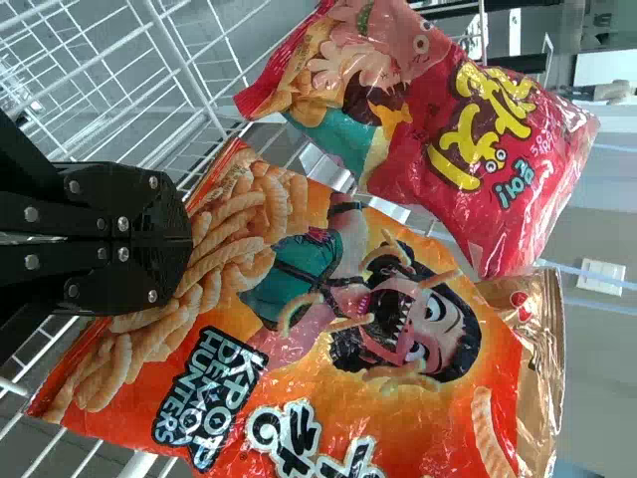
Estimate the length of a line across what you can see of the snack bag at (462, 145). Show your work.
Real span ~ 20.4 cm
Edges: (294, 32), (560, 212)
Apparent span = sqrt((560 - 294)**2 + (212 - 32)**2) = 321 px
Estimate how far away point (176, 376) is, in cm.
16.5
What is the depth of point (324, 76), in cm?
23.5
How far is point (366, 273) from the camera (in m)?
0.176
